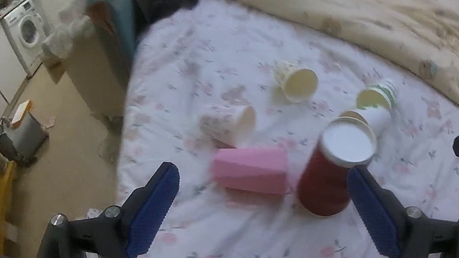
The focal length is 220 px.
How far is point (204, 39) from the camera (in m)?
0.576
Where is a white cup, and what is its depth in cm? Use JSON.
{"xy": [298, 82], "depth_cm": 40.0}
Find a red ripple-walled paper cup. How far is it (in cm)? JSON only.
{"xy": [348, 142], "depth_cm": 20.9}
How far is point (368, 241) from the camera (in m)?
0.227
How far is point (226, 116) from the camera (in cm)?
31.8
